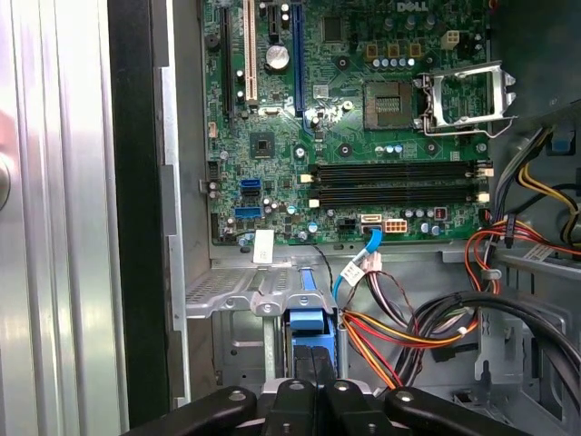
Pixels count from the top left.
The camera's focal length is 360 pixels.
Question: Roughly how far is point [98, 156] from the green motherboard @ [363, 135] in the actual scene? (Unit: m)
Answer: Close to 0.243 m.

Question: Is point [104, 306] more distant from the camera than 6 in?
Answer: Yes

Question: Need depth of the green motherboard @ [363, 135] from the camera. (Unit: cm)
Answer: About 31.0 cm from the camera.

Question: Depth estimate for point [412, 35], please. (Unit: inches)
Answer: I'd say 12.0 in.

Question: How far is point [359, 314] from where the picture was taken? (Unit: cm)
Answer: Estimated at 27.7 cm.

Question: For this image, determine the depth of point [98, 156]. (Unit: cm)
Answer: About 33.1 cm.

